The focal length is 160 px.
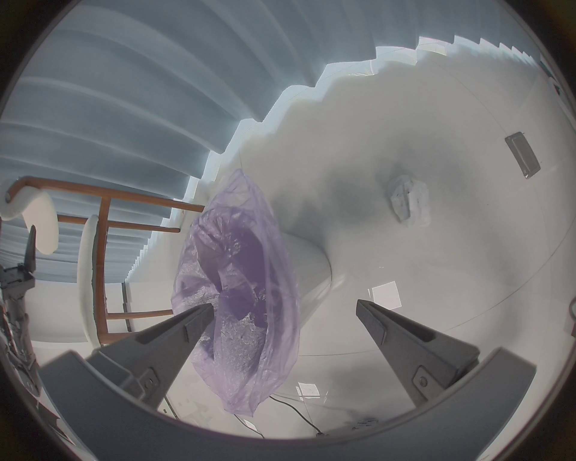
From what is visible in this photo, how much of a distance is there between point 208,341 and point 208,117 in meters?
0.634

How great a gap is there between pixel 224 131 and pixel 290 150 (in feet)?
0.954

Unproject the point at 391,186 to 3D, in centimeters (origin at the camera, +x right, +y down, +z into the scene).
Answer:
(21.7, -9.3, 28.1)

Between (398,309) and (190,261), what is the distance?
396 mm

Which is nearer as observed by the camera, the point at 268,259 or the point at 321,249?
the point at 268,259

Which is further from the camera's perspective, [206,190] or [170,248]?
[170,248]

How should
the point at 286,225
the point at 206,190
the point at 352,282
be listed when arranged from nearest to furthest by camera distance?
the point at 352,282 → the point at 286,225 → the point at 206,190

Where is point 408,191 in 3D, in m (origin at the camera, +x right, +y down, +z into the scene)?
(0.185, -0.061, 0.195)

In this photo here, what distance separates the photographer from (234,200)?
0.175m

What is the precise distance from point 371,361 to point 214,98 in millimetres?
878

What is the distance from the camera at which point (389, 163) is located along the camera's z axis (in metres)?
0.297

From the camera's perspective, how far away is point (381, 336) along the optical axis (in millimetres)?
65

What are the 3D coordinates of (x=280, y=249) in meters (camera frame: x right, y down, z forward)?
(-0.006, 0.017, 0.143)

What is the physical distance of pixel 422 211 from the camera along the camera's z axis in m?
0.232

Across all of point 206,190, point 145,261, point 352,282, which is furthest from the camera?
point 145,261

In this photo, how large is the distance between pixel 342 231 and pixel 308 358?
1.101 feet

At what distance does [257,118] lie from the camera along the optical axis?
45.5 centimetres

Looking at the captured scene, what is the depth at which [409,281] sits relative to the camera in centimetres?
25.5

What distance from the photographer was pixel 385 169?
0.989 ft

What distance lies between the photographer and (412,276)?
254 millimetres

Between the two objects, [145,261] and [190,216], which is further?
[145,261]

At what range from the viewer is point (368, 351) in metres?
0.269

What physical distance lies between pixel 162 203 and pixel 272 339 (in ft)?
1.740
